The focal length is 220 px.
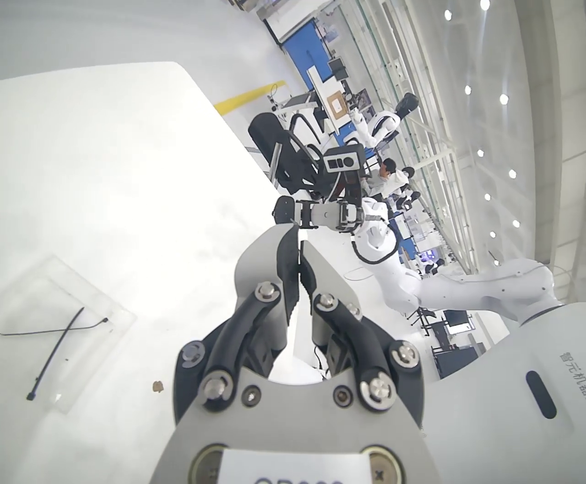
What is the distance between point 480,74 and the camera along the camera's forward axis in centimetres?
371.6

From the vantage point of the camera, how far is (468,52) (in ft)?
11.98

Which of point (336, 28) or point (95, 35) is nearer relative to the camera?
point (95, 35)

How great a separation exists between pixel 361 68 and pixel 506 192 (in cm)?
425.1

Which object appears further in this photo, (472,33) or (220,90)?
(472,33)

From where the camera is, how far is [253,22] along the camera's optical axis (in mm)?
3805

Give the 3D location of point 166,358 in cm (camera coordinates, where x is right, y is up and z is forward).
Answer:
(-16.0, -14.0, 25.6)

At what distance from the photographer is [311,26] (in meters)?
4.02

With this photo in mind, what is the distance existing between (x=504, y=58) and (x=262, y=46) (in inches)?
160.57

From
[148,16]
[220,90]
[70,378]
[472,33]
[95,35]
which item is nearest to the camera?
[70,378]

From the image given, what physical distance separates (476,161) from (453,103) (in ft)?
4.69

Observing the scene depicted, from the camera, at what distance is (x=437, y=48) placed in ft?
13.41

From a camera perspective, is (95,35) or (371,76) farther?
(371,76)

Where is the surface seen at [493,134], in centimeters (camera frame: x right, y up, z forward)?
(394.9, 217.0, 415.8)

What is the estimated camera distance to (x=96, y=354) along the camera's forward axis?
0.20 m

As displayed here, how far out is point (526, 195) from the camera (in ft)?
13.45

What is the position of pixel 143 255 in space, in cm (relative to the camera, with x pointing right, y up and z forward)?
(-20.3, -1.8, 27.9)

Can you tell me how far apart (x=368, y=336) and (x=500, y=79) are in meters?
5.62

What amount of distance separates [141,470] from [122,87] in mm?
519

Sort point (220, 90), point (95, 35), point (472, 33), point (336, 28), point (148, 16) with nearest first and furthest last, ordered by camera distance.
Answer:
point (95, 35) < point (148, 16) < point (220, 90) < point (472, 33) < point (336, 28)

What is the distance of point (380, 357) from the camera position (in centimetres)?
6.9

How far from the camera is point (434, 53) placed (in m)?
4.14

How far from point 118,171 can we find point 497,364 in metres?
0.69
